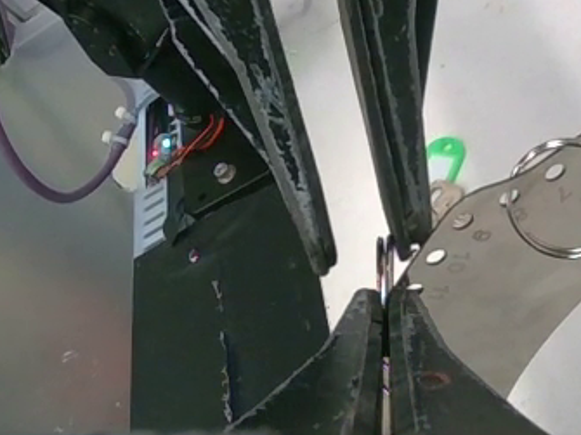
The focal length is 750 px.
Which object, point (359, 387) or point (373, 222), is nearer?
point (359, 387)

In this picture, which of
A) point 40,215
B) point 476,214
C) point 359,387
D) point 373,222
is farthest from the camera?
point 40,215

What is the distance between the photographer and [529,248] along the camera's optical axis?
6.11 inches

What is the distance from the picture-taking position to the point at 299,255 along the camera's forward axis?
414mm

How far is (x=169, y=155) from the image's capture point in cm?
53.1

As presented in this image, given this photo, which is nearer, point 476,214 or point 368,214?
point 476,214

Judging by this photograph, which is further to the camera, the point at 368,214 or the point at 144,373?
the point at 144,373

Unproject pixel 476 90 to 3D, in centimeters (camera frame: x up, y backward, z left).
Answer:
(7.0, -40.1, -10.2)

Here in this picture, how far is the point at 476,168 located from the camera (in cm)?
37.4

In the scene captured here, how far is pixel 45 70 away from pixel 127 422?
0.40 metres

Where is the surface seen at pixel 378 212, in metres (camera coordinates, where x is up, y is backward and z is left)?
(0.003, -0.397, -0.048)

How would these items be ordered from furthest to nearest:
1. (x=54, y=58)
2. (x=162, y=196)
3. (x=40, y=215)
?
(x=54, y=58) > (x=40, y=215) > (x=162, y=196)

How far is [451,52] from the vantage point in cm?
42.6

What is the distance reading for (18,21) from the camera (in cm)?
80.2

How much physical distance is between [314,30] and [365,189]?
0.15 m

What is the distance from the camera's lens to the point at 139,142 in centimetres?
56.5

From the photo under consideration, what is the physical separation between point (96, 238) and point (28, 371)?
0.10 meters

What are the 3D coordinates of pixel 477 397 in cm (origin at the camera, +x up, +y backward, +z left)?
(-2.2, -8.7, -2.3)

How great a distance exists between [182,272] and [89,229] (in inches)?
4.48

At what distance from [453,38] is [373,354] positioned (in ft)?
1.18

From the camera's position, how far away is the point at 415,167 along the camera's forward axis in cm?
13.6

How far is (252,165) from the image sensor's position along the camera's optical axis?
1.540 feet

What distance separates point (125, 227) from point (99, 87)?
0.17 m
